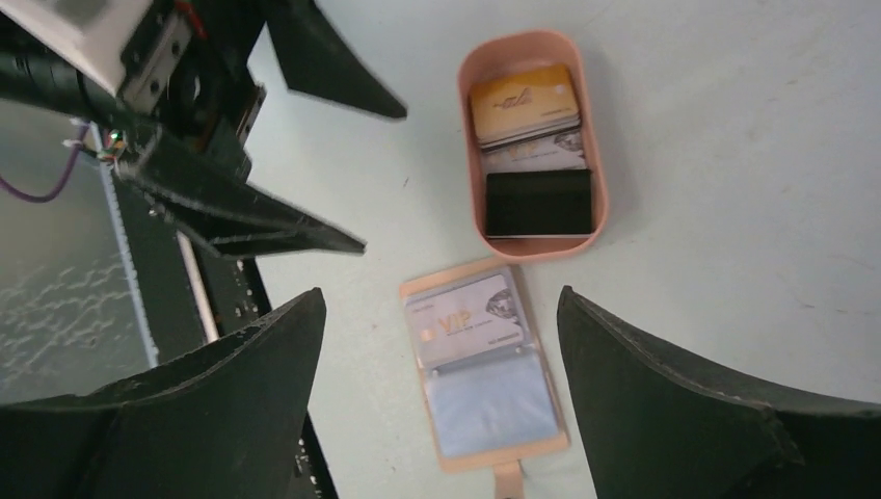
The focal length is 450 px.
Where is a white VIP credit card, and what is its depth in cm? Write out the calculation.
Position in the image: (463, 321)
Edge pixels: (411, 335), (518, 305)
Size in pixels = sqrt((518 - 411)**2 + (335 - 305)**2) = 111 px
Real size ~ 9.1 cm
Distance = focal length * real size / size in pixels = 450 * 9.1 / 111 = 36.9 cm
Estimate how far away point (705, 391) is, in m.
0.070
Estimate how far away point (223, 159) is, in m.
0.232
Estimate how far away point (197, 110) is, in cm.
21.3
